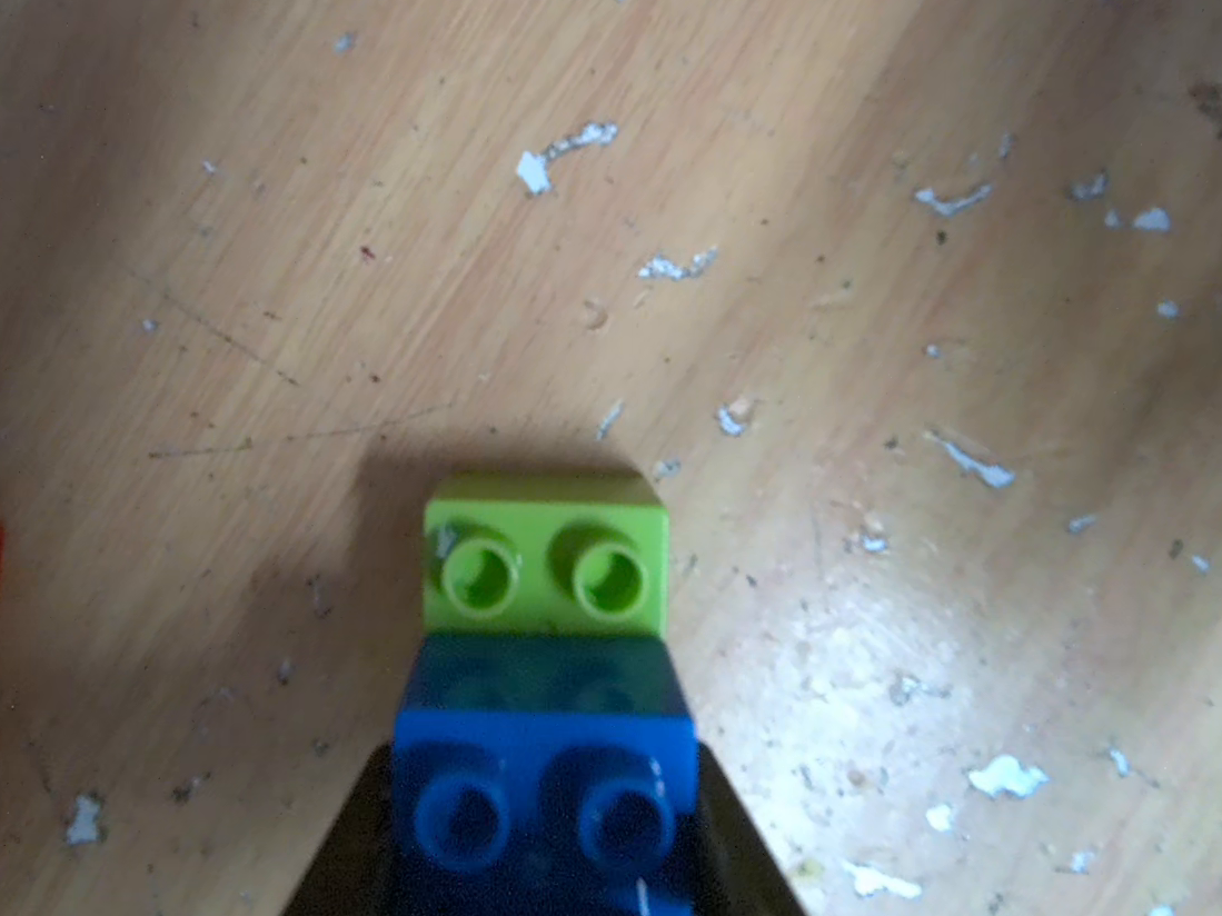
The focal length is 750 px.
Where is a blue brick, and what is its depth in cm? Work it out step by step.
Location: (548, 755)
Opposite edges: (394, 760), (697, 767)
Apparent size = sqrt((697 - 394)^2 + (767 - 760)^2) = 303 px
True size: about 3.0 cm
Depth = focal length * true size / apparent size = 750 * 3.0 / 303 = 7.4 cm
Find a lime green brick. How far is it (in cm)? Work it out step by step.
Location: (548, 551)
Opposite edges: (425, 549), (668, 555)
Apparent size = sqrt((668 - 425)^2 + (555 - 549)^2) = 243 px
True size: about 3.0 cm
Depth = focal length * true size / apparent size = 750 * 3.0 / 243 = 9.3 cm
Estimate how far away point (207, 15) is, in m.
0.107
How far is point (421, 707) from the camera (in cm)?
7.5
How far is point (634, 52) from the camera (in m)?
0.108
